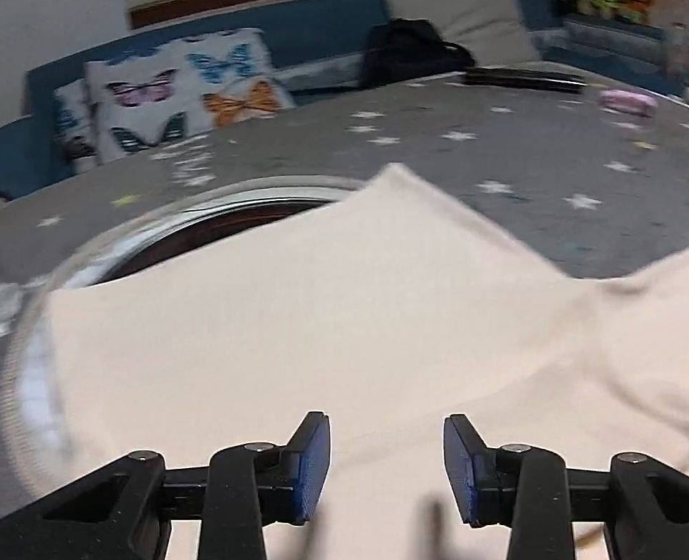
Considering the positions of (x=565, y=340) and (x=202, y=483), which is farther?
(x=565, y=340)

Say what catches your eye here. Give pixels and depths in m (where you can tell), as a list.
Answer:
- round inset ring (213, 210)
- grey star-patterned tablecloth (526, 153): 0.444 m

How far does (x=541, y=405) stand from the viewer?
201 millimetres

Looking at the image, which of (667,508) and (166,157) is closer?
(667,508)

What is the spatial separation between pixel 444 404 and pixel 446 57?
170.3 centimetres

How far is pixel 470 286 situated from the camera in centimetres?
28.7

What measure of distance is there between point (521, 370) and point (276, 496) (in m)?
0.162

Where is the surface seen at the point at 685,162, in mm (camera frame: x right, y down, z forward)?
(313, -113, 409)

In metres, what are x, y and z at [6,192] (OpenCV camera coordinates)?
(-0.802, -0.210, 1.057)

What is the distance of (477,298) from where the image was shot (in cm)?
27.7

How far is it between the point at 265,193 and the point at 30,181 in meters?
1.110

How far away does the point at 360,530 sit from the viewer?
17.3 centimetres

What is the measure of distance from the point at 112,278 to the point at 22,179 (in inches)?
42.50

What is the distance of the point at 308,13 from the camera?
1.750 meters

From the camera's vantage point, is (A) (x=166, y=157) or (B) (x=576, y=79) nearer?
(A) (x=166, y=157)

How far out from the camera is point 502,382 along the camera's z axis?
0.224 m

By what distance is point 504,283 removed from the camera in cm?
28.2

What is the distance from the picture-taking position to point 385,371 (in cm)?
24.4
